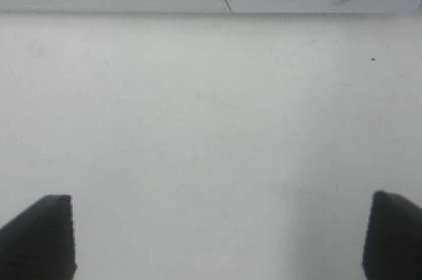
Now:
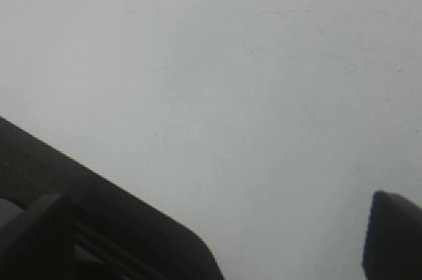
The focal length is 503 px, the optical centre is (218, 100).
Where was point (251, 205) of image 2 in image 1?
out of view
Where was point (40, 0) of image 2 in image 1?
out of view
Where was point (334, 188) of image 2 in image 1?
out of view
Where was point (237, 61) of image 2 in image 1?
out of view
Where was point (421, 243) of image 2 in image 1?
on the gripper
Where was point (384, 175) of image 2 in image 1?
out of view
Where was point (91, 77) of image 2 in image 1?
out of view
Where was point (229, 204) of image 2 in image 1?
out of view
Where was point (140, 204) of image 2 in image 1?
out of view
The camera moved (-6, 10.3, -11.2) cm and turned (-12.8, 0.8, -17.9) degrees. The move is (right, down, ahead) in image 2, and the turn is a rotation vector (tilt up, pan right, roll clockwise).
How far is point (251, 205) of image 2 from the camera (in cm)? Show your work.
Match in image 1: out of view, so can't triangulate
Estimated depth ≈ 34.2 cm
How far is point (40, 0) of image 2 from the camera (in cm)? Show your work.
Match in image 1: out of view, so can't triangulate
Estimated depth ≈ 39.8 cm
